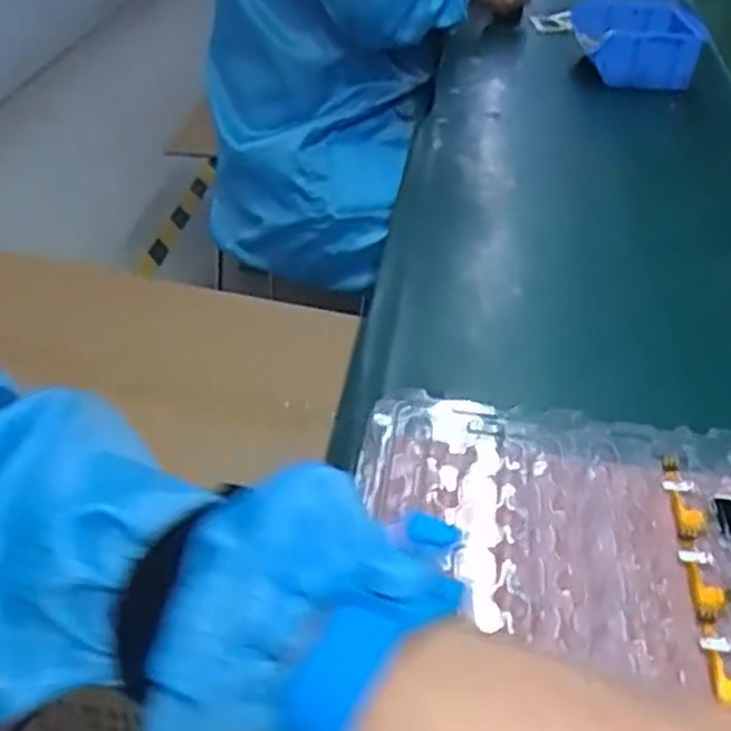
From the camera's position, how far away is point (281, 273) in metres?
1.224

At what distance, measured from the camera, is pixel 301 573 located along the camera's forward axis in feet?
0.704

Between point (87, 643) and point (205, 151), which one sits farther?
point (205, 151)

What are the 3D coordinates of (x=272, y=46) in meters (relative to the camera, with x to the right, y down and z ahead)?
(-0.129, -0.444, 1.146)

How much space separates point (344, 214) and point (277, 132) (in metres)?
0.154

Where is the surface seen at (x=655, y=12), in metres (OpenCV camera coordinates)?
(0.364, -0.443, 1.017)

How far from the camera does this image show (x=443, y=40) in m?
1.091

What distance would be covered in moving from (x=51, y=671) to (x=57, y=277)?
2.615 feet

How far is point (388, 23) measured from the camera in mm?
1010

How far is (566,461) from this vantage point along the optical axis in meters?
0.428

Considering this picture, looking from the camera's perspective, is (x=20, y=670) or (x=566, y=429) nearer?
(x=20, y=670)

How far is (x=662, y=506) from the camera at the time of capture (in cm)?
41.4

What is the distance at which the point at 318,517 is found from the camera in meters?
0.226

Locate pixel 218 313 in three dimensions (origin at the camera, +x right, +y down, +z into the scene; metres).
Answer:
(-0.170, -0.061, 0.961)

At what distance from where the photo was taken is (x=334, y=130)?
1.125 meters

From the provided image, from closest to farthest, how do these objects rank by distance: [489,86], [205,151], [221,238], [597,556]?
[597,556] → [489,86] → [221,238] → [205,151]

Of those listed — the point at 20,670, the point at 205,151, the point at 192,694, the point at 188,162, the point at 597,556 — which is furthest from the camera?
the point at 188,162

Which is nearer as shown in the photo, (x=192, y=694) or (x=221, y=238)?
(x=192, y=694)

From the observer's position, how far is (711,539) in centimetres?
39.5

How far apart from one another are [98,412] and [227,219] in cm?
105.7

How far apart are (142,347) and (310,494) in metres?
0.806

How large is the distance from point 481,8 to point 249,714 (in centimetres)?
106.5

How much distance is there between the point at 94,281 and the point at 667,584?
76.9 centimetres
